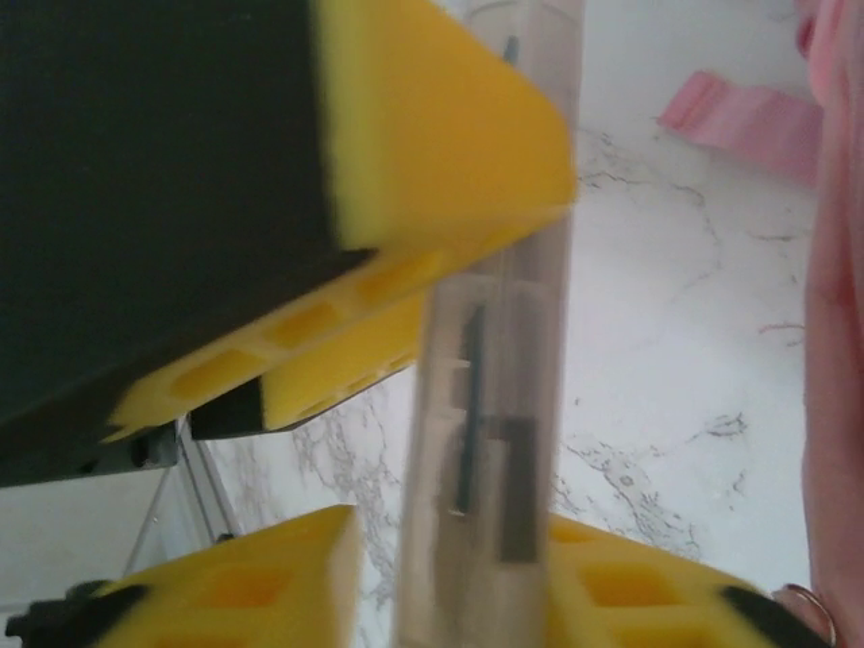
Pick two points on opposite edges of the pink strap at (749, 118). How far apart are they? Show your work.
Physical span ≈ 2.8 cm
Opposite edges: (736, 154), (761, 87)
Apparent span = √((761 - 736)² + (154 - 87)²) = 72 px
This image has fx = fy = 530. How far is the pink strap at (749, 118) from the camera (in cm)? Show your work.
Depth = focal length × physical span / apparent span = 530 × 2.8 / 72 = 20.6 cm
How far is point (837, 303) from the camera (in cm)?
10.4
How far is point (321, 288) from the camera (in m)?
0.047
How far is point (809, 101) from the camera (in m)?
0.194
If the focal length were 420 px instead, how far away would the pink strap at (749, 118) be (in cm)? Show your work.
Depth = focal length × physical span / apparent span = 420 × 2.8 / 72 = 16.3 cm
